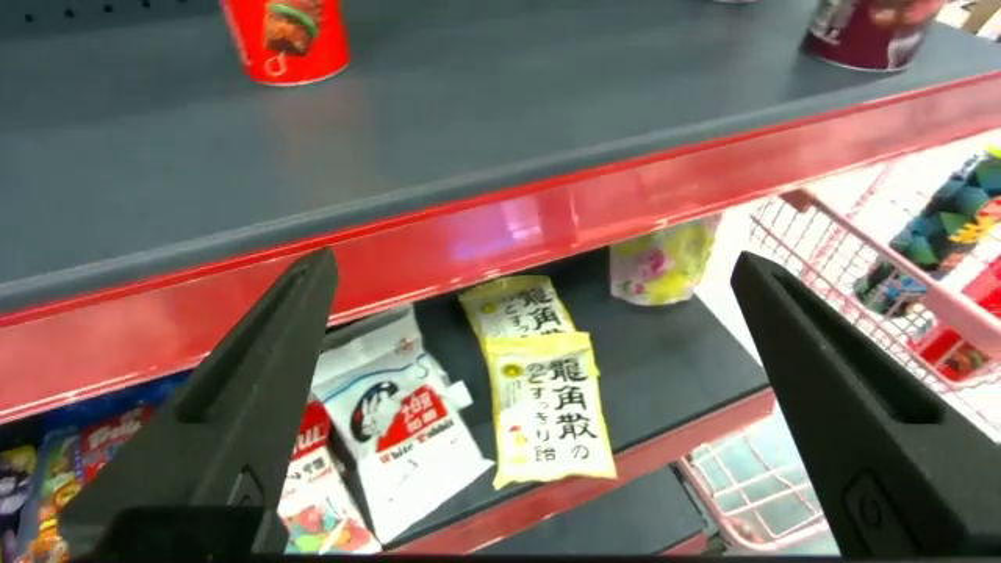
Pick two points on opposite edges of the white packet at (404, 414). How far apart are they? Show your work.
Physical size ~ 12.4 cm
Opposite edges: (345, 445), (448, 392)
Size in the image = sqrt((448 - 345)**2 + (445 - 392)**2) = 116 px
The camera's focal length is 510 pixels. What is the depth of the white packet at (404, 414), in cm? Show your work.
Depth = focal length * physical size / size in the image = 510 * 12.4 / 116 = 54.5 cm
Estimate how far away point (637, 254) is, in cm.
69.5
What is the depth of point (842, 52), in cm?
32.6
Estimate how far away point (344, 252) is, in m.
0.226
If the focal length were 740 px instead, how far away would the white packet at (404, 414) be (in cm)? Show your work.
Depth = focal length * physical size / size in the image = 740 * 12.4 / 116 = 79.1 cm
